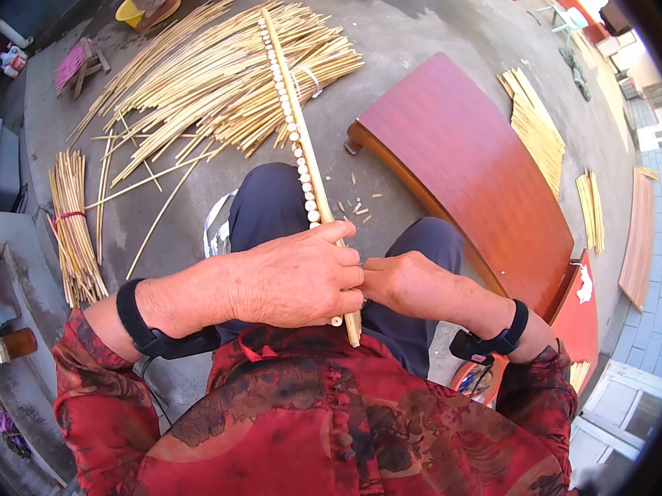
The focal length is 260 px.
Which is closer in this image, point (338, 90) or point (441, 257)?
point (441, 257)

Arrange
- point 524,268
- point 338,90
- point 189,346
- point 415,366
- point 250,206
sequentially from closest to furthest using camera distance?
point 189,346 < point 250,206 < point 415,366 < point 524,268 < point 338,90

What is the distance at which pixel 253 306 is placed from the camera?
190 mm

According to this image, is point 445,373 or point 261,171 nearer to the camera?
point 261,171

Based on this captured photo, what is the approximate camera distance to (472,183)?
1.947ft

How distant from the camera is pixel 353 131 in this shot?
603mm

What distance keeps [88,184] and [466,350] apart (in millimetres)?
1186

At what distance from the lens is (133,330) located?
152 mm

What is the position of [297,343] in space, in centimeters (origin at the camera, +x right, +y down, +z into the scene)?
(-4.1, 12.3, 31.0)

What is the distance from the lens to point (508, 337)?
227 millimetres

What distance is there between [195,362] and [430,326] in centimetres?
73.0

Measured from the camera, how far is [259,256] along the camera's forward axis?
0.656ft

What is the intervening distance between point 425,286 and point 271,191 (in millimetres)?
215

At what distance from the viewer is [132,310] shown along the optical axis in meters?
0.15

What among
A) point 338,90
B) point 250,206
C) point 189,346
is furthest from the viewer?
point 338,90

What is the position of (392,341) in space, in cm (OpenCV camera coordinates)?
(10.1, 15.0, 38.5)

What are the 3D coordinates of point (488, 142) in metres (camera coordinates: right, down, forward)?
(0.468, -0.304, 0.594)

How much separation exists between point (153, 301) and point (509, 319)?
357 millimetres

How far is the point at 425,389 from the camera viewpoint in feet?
0.72

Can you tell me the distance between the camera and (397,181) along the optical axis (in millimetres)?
753

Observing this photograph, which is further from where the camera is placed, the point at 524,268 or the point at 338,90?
the point at 338,90

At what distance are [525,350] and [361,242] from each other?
1.860 feet

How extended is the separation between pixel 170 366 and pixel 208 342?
27.41 inches
